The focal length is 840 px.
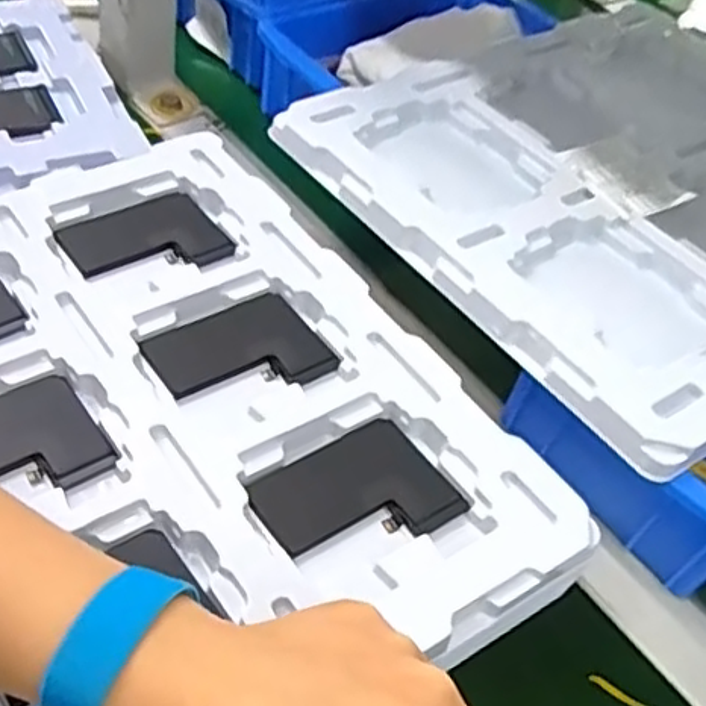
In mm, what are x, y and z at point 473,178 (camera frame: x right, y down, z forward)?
(62, -93, 482)

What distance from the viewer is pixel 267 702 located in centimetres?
22.9

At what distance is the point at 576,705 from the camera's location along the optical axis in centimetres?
35.6

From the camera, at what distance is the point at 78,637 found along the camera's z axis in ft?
0.75

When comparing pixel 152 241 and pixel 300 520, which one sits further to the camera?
pixel 152 241

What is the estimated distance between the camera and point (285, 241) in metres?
0.46

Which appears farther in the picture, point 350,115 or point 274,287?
point 350,115

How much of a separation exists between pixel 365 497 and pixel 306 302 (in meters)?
0.12

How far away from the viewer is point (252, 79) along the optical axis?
63.4 centimetres

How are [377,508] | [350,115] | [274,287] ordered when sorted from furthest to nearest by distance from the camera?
[350,115], [274,287], [377,508]

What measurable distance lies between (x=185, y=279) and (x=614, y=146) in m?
0.25

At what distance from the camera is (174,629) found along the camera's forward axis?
0.786ft

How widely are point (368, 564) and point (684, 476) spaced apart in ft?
0.45

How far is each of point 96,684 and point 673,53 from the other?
1.853 ft

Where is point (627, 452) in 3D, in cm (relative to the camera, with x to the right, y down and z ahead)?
(11.1, 4.2, 36.6)

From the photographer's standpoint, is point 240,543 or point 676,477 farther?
point 676,477

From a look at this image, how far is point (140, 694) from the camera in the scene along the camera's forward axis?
0.728ft

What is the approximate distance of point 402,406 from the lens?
15.39 inches

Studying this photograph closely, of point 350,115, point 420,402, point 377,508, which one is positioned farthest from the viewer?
point 350,115

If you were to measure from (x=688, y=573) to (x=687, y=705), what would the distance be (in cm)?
5.6

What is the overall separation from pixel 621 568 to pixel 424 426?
0.11 metres

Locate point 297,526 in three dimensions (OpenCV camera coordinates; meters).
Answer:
(-0.024, 0.072, 0.342)

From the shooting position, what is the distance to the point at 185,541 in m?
0.32
